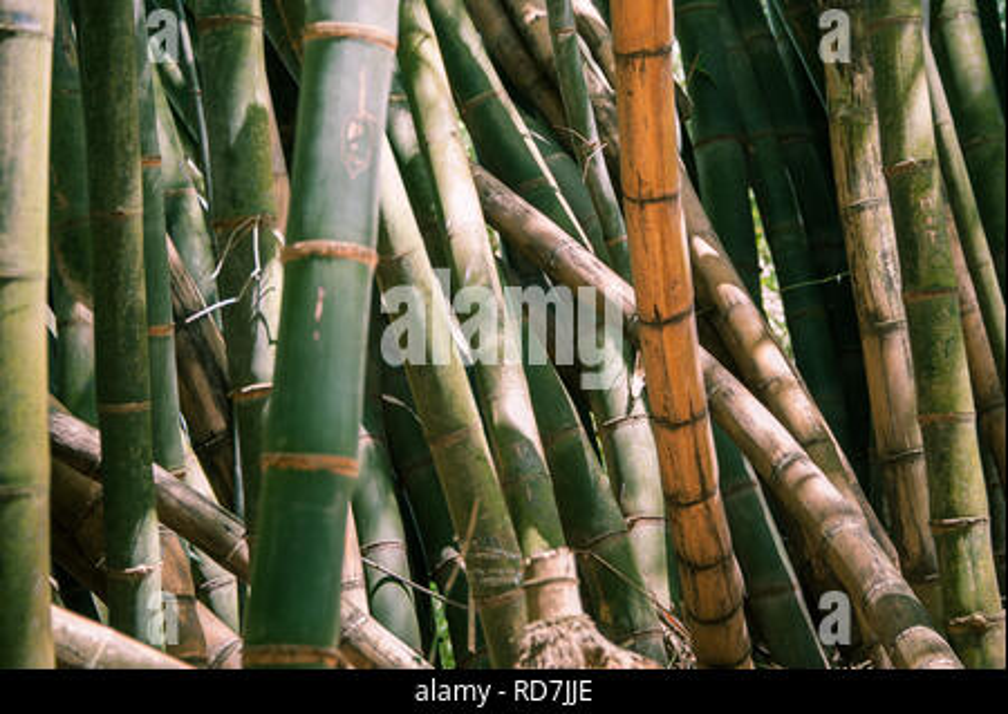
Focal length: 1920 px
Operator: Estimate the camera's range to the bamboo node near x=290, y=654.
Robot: 2.14 m.
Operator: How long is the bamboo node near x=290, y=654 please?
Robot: 0.11 m.
